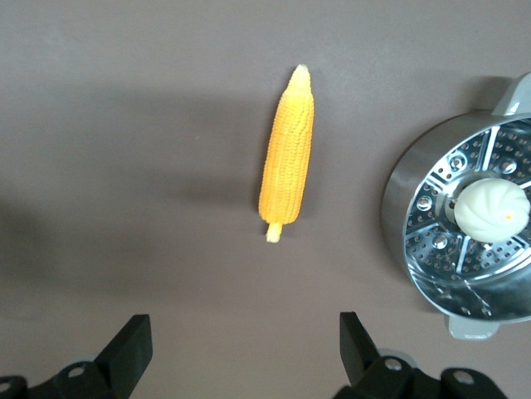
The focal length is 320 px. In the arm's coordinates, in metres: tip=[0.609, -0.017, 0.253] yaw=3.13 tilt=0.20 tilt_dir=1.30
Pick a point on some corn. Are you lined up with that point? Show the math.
Corn: pixel (290, 141)
Where the gripper would land: (265, 195)
Offset right in the picture ≈ 0.028 m
Offset up in the picture ≈ 0.061 m
Picture right, in the arm's axes = (cos(yaw), sin(yaw)) = (cos(3.13), sin(3.13)) = (-1.000, 0.012)
Picture up, in the arm's axes = (-sin(yaw), cos(yaw)) = (-0.012, -1.000)
Move = offset right * picture right + offset up * picture up = 0.028 * (-1.000, 0.012) + 0.061 * (-0.012, -1.000) = (-0.029, -0.061) m
Goal = tip + move = (0.609, -0.017) + (-0.029, -0.061) = (0.580, -0.078) m
Distance to move = sqrt((-0.029)^2 + (-0.061)^2) = 0.068 m
Lined up (within 0.02 m)? 0.068 >= 0.02, so no
